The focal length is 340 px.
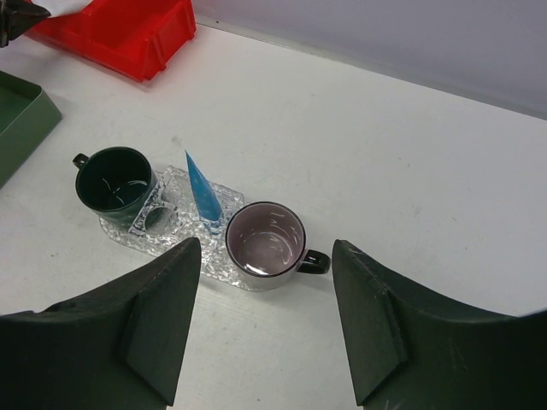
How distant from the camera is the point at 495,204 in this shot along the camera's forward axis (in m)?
0.498

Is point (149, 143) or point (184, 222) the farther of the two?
point (149, 143)

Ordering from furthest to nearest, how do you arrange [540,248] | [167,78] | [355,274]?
[167,78]
[540,248]
[355,274]

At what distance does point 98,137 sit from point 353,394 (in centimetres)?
51.1

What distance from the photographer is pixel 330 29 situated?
0.603m

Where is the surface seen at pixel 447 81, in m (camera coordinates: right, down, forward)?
(0.321, -0.224, 0.610)

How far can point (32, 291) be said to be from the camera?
0.426 meters

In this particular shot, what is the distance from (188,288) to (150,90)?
0.526 meters

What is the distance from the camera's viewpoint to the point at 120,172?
0.453m

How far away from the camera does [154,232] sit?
1.515ft

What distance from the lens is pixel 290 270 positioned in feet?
1.165

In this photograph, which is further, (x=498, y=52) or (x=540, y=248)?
(x=498, y=52)

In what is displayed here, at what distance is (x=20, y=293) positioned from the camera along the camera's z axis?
425 mm

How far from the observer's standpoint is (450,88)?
61.4 centimetres

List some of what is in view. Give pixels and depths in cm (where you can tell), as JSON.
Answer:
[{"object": "blue toothpaste", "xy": [202, 192], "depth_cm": 35.6}, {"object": "dark green mug", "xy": [115, 183], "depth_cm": 46.3}, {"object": "grey mug", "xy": [267, 240], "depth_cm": 45.0}, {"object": "clear tray", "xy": [175, 183]}]

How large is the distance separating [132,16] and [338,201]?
49.7cm

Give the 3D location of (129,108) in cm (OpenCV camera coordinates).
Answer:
(-23.5, -15.8, 55.3)

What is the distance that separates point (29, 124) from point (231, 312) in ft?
1.314
